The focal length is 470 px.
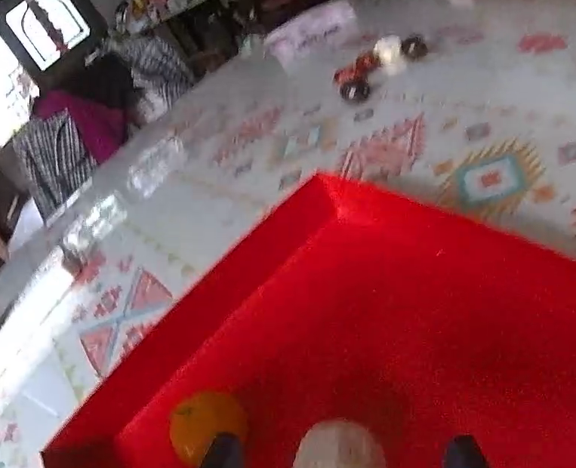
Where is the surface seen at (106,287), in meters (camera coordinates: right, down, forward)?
(-0.161, 0.041, 0.387)

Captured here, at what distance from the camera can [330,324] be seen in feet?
0.743

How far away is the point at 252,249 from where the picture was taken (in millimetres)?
264

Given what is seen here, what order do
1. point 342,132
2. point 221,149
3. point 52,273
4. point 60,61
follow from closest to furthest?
point 342,132
point 52,273
point 221,149
point 60,61

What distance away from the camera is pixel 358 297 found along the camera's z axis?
9.10 inches

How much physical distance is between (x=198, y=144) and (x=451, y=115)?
299 millimetres

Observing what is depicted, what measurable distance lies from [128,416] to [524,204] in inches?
9.98

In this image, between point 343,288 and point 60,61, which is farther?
point 60,61

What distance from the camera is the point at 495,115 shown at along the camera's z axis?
0.304 meters

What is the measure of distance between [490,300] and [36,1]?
5238 mm

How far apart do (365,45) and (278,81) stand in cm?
11.6

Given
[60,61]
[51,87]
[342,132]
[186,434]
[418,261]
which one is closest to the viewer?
[186,434]

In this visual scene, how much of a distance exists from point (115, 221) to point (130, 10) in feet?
14.890

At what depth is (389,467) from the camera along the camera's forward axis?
0.158 m

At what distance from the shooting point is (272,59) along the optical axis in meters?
0.662

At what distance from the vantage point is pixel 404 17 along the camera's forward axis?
0.571m

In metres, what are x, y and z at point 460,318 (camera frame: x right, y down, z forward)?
(0.076, 0.036, 0.192)

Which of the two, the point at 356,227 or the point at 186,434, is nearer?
the point at 186,434

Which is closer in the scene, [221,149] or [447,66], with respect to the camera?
[447,66]

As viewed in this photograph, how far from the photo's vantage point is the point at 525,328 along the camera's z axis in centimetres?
17.2

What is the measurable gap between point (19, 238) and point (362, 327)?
412.0 cm

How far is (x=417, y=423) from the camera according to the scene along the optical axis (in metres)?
0.166

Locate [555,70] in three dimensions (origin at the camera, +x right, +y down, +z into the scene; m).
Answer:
(0.210, -0.145, 0.318)
